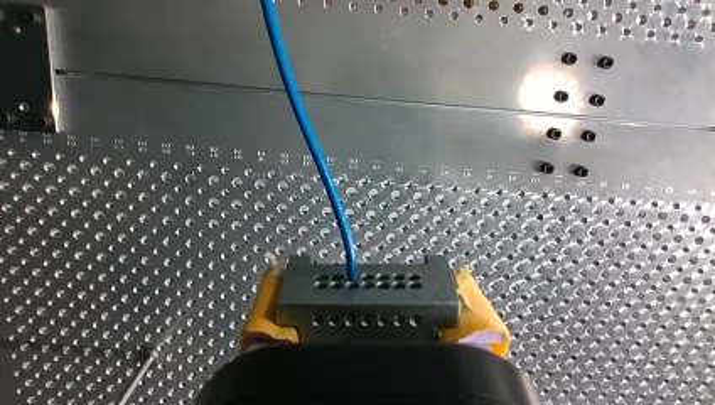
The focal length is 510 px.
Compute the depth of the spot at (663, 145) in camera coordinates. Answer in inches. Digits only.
17.2
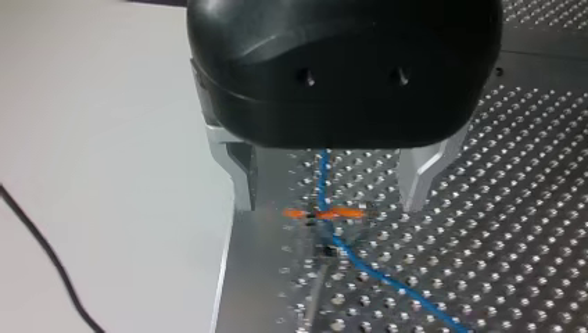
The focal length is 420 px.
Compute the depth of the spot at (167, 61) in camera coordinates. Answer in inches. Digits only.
20.2
